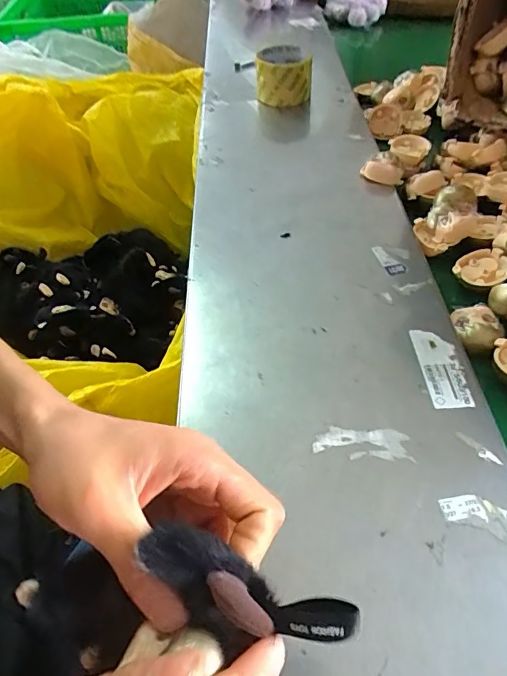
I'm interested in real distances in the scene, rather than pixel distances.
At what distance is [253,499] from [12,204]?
942mm

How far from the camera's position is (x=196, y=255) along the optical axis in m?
0.488

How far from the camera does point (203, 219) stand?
0.530 meters

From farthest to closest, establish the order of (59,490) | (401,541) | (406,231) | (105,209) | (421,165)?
(105,209) → (421,165) → (406,231) → (401,541) → (59,490)

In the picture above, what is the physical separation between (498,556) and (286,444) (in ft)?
0.494

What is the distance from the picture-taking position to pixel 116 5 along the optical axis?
1657mm

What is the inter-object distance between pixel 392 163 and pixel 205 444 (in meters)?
0.450

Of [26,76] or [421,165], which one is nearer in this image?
[421,165]

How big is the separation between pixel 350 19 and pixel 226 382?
36.26 inches

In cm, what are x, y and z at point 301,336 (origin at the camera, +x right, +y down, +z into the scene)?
(4.2, -0.1, 40.5)

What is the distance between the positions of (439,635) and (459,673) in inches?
0.73

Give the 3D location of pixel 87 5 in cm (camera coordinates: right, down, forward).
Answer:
(-64.3, -129.0, 178.5)

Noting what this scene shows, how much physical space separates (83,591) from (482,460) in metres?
0.317

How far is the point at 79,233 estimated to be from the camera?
94.4 cm

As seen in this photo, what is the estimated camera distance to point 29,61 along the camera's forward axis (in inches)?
40.43

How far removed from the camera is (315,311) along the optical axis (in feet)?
1.388

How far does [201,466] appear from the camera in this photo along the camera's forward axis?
0.212 metres

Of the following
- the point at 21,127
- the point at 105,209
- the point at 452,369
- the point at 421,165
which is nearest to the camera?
the point at 452,369

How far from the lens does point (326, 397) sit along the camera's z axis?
14.38 inches

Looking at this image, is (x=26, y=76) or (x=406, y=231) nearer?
(x=406, y=231)

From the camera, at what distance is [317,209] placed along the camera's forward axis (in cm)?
52.7

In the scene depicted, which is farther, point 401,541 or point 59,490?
point 401,541

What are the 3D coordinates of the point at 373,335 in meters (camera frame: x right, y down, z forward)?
(0.105, -0.002, 0.403)
